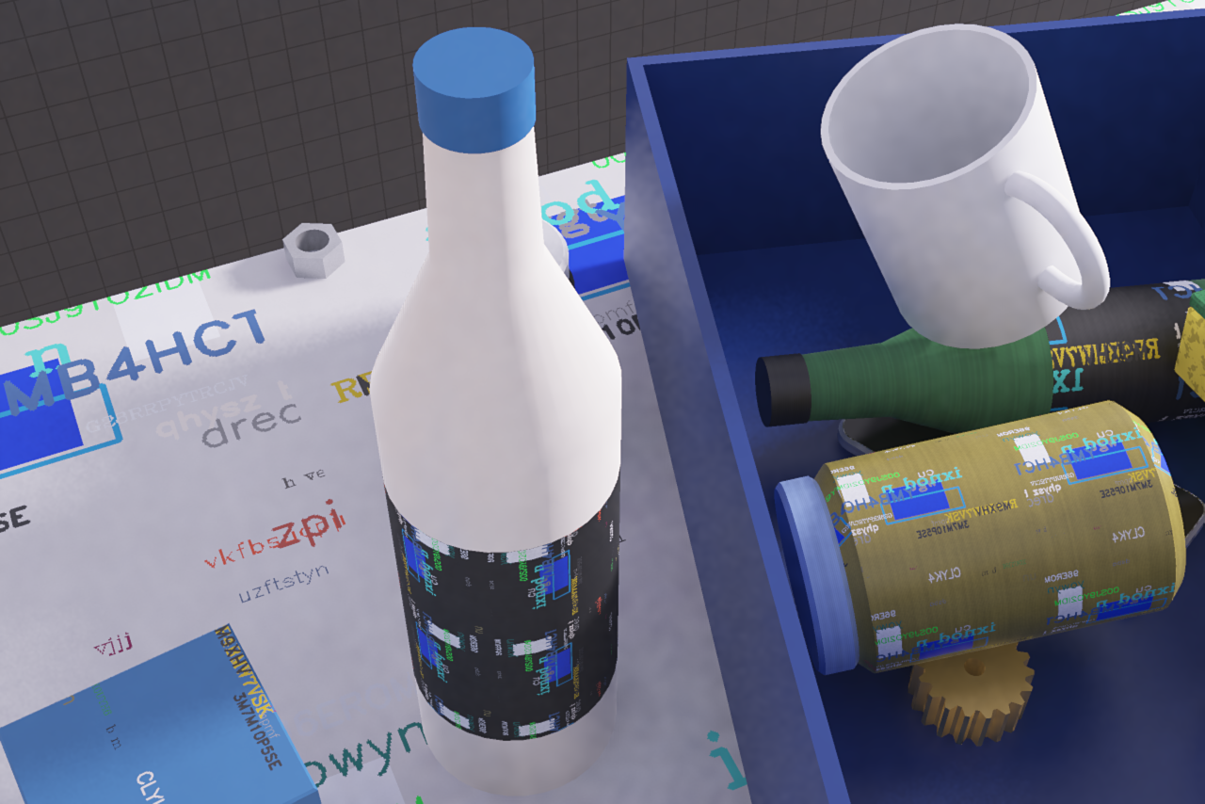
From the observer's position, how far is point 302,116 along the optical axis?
96.5 centimetres

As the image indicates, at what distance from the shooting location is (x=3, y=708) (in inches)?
24.08

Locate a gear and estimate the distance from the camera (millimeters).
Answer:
(973,692), 590 millimeters

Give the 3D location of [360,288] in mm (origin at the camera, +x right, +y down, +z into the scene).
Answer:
(-119, -56, 772)

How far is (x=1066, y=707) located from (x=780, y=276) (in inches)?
10.29

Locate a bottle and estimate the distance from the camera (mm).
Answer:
[500, 446], 446 mm

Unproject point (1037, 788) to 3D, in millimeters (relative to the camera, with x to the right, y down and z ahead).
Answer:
(162, 144, 586)

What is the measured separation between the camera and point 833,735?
0.600 m

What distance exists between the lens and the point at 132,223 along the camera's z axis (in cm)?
96.7

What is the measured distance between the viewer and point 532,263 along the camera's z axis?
0.428 m

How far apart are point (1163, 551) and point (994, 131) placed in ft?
0.642

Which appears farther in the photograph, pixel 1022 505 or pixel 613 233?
pixel 613 233

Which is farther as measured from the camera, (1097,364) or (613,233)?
(613,233)

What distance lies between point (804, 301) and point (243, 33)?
0.377 meters

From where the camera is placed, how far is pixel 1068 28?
2.349ft

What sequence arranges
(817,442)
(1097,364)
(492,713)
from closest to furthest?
(492,713) → (1097,364) → (817,442)

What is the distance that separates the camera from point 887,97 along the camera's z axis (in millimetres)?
635

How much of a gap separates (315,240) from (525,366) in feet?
1.235

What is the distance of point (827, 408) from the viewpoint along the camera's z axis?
25.94 inches
